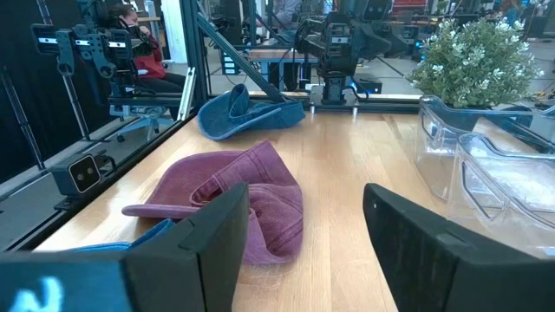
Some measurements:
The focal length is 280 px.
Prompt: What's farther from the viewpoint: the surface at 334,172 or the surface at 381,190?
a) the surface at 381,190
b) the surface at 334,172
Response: b)

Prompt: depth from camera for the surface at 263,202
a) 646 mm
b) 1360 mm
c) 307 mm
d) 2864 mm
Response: c)

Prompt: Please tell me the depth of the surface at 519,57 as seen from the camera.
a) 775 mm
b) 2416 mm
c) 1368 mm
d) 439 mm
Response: d)

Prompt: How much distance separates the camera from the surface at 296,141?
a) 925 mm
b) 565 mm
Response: b)

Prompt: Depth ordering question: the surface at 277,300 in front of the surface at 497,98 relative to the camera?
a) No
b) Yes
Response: b)

